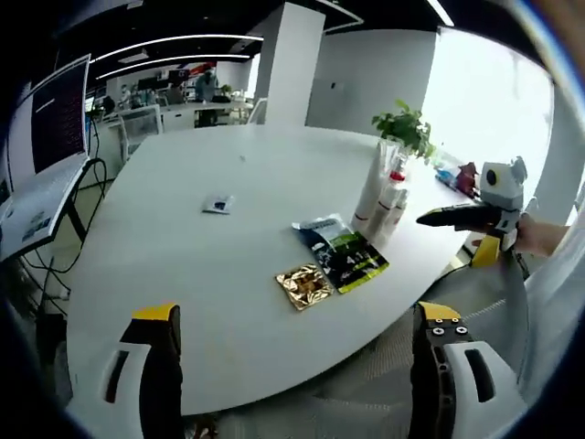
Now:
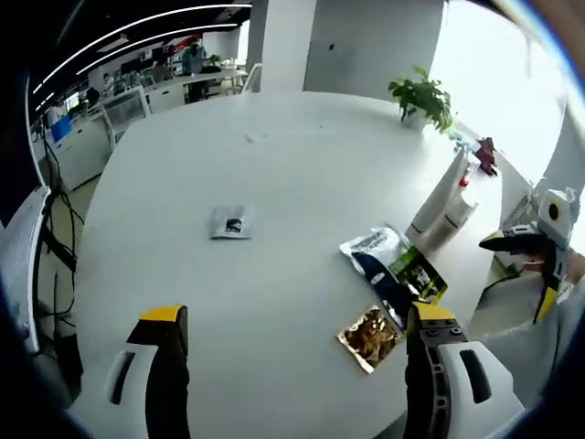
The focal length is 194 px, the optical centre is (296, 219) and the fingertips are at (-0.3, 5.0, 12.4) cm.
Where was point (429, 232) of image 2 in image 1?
[369, 219]
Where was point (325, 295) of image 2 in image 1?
[273, 251]
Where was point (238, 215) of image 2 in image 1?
[224, 200]
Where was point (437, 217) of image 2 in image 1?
[374, 205]
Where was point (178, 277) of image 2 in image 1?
[174, 232]
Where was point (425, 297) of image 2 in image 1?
[363, 268]
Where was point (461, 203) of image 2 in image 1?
[391, 190]
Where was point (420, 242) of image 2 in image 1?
[362, 228]
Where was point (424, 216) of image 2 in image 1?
[363, 205]
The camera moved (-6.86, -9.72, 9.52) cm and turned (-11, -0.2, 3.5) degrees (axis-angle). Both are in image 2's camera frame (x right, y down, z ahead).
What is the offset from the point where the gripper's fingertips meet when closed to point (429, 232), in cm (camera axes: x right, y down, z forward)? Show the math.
Same point in image 1: (369, 219)
Lens distortion: too large to triangulate
Depth by eye ~ 24.7 cm
Right of the camera ~ 20.3 cm
Down from the camera ~ 2.0 cm
Offset = (right, down, depth) - fingertips = (20.3, 2.0, 24.7) - (-0.3, 5.0, 12.4) = (20.6, -3.0, 12.3) cm
Between the fingers? no
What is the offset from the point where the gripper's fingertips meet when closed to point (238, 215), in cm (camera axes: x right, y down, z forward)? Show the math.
Same point in image 1: (224, 200)
Lens distortion: small
Corrected for the turn = (224, 200) rotated by (11, 0.2, -3.5) degrees = (220, 166)
Disparity in y = 166 - 215 = -49 px
Pixels from centre = 166 - 219 = -53 px
Depth = (focal length * move down - pixels from centre * move ahead) / disparity = (194 * (-9.72) - (-53) * 9.52) / (-49) = (-1885.68 - (-504.56)) / (-49) = -1381.12 / (-49) = 28.2 cm
Right of the camera ~ -8.7 cm
Down from the camera ~ -0.5 cm
Offset = (right, down, depth) - fingertips = (-8.7, -0.5, 28.2) - (-0.3, 5.0, 12.4) = (-8.4, -5.5, 15.8) cm
Between the fingers? no
